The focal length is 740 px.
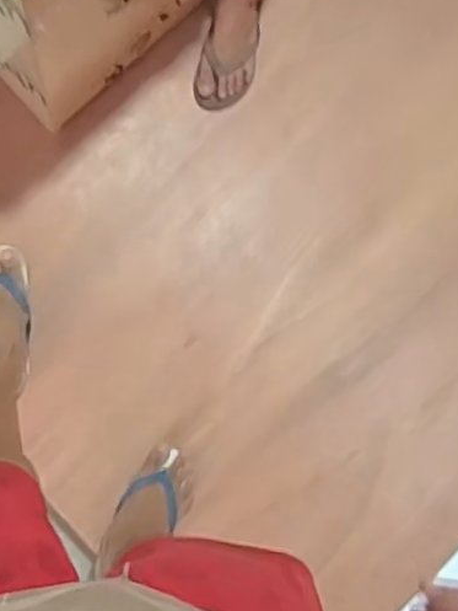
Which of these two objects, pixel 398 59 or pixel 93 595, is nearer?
pixel 93 595

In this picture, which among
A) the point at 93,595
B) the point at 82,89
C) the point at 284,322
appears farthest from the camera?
the point at 284,322

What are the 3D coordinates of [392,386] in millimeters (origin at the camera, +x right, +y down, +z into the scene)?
(300, 148, 1451)

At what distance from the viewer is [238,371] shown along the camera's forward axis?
4.560 ft

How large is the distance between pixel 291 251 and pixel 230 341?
0.670ft

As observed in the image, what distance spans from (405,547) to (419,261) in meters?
0.52

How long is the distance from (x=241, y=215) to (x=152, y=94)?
0.28m

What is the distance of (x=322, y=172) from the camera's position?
1408mm

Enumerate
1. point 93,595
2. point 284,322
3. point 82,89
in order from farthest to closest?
point 284,322
point 82,89
point 93,595

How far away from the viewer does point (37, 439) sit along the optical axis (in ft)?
4.29

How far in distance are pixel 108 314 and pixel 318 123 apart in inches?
20.93

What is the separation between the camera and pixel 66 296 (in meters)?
1.34

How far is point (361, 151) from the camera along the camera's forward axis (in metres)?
1.42

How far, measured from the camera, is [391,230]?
144.9 centimetres

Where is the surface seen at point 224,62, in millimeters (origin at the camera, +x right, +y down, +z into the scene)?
(-10, -454, 1362)

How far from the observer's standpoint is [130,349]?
4.484 feet

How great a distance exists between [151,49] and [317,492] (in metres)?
0.88

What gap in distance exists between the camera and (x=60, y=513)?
130.8 centimetres

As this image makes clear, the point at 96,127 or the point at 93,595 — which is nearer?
the point at 93,595

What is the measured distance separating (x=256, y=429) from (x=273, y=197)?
430 millimetres

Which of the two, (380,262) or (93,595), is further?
(380,262)

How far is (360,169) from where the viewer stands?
1.42 m

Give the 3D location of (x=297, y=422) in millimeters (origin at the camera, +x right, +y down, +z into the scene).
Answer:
(123, 213, 1419)
